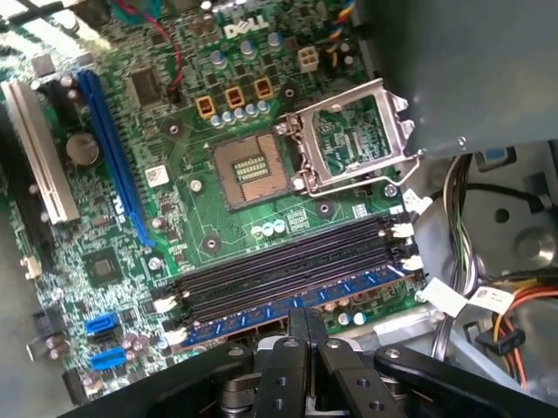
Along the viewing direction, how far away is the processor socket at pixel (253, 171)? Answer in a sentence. Along the camera's viewing axis, the processor socket at pixel (253, 171) is 21.7 centimeters out.
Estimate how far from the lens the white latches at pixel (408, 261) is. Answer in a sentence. From the lens, the white latches at pixel (408, 261) is about 20.6 centimeters away.
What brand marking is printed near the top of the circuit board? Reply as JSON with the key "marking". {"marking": "DELL"}
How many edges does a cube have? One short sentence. A cube has 12 edges.
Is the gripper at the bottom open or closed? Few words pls Closed, or nearly so
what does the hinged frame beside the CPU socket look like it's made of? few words Silvery metal
